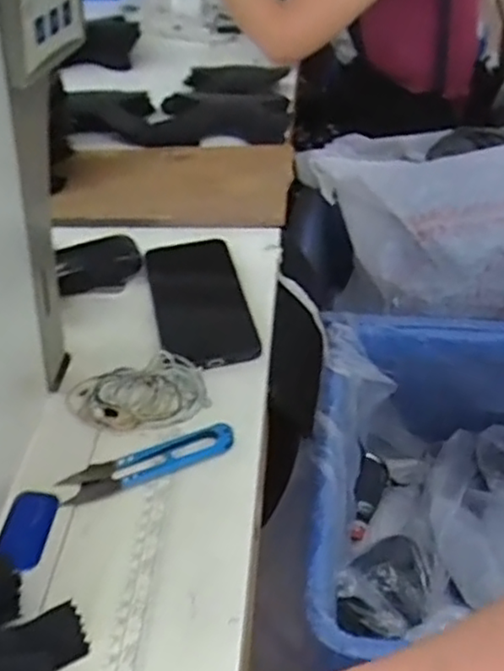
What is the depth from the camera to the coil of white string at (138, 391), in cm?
48.8
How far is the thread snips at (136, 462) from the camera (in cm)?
44.5
